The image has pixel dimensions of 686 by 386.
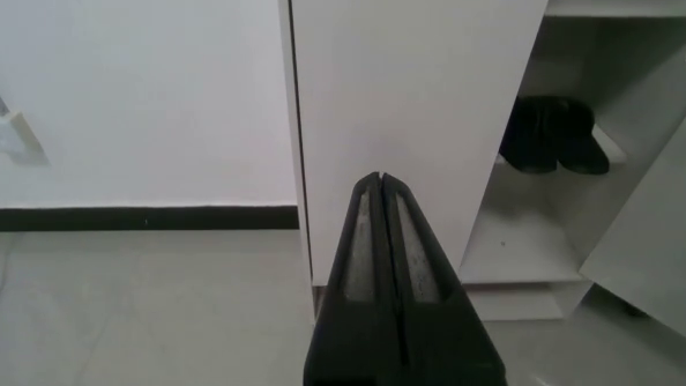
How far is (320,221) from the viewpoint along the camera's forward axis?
519mm

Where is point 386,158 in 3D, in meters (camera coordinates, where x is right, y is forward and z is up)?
(0.052, 0.461, 0.041)

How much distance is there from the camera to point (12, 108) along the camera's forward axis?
707mm

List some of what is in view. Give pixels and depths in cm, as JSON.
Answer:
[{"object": "black slippers", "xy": [554, 135], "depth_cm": 57.9}]

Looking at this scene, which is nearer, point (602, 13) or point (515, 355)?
point (602, 13)

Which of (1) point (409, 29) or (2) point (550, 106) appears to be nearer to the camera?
(1) point (409, 29)

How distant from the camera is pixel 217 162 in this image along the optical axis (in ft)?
2.59

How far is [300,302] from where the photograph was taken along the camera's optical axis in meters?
0.76

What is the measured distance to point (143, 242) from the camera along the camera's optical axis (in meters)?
0.88

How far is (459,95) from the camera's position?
1.352ft

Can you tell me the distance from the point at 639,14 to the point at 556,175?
0.38 metres

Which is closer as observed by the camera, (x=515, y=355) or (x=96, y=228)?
(x=515, y=355)

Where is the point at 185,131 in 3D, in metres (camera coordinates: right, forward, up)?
(-0.306, 0.743, 0.120)

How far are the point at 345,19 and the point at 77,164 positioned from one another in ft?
2.32

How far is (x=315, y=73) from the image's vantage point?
385 mm

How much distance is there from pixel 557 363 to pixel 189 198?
81.2cm

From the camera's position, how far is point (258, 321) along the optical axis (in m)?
0.74

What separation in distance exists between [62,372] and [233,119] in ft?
1.78
